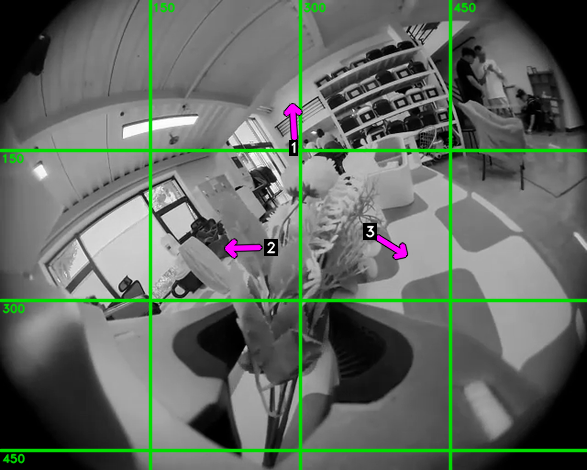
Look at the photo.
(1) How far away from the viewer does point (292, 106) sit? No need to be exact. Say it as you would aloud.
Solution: four hundred fifty-two centimetres
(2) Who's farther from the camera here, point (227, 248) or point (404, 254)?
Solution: point (227, 248)
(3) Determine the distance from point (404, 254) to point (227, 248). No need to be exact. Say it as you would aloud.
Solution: forty-four centimetres
